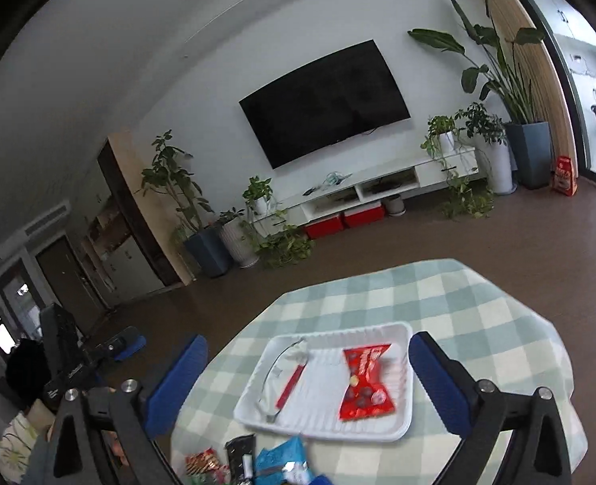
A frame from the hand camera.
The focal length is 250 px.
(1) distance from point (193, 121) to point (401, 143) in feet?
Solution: 6.9
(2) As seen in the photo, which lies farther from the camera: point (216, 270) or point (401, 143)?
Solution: point (216, 270)
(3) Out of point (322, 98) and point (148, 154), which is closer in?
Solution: point (322, 98)
